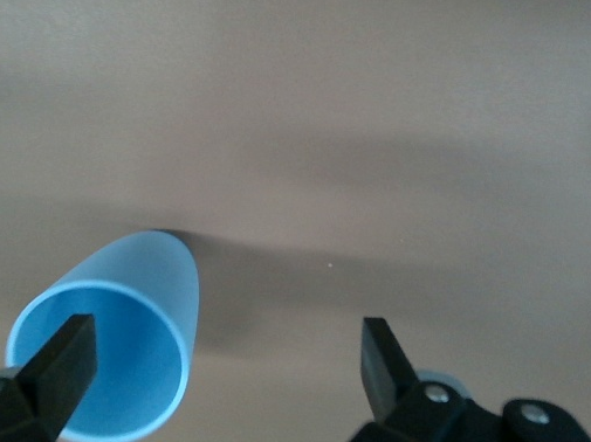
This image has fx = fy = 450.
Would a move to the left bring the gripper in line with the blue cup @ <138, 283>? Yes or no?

yes

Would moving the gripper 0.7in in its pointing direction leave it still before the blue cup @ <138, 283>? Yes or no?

yes

